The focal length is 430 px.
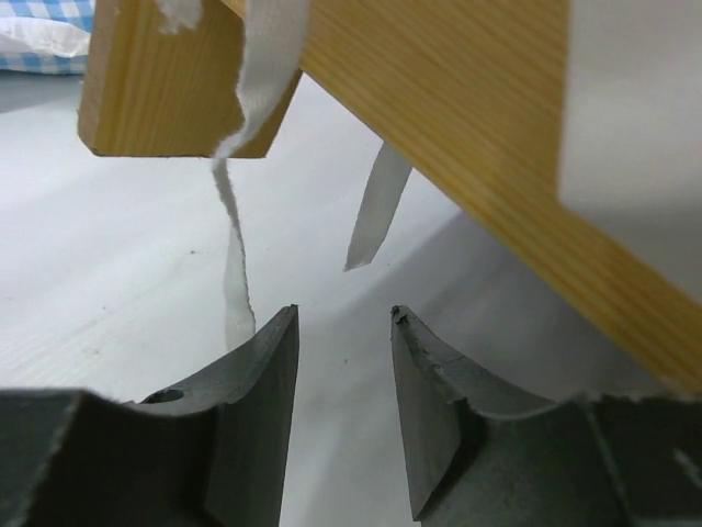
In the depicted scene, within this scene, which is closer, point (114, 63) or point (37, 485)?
point (37, 485)

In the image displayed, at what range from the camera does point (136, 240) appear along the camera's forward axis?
0.26 m

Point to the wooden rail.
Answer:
(461, 121)

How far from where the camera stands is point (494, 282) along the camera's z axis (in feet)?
0.99

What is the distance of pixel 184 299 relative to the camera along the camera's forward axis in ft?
0.79

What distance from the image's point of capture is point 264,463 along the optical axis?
86mm

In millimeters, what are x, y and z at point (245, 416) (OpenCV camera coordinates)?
(-17, 25, 70)

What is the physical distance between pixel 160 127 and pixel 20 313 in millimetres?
160

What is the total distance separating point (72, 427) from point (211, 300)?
0.726 feet

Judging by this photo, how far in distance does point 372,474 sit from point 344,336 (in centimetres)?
7.5

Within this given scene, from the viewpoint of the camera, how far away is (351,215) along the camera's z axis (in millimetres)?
313

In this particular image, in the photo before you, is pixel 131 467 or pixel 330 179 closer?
pixel 131 467

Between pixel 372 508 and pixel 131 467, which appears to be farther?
pixel 372 508

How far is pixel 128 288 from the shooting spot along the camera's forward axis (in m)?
0.24

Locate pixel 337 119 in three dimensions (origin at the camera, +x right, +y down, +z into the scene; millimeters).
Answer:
(-12, -132, 387)

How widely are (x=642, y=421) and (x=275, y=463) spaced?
0.278ft

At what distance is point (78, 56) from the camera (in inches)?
12.05

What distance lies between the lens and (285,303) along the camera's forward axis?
0.836 ft
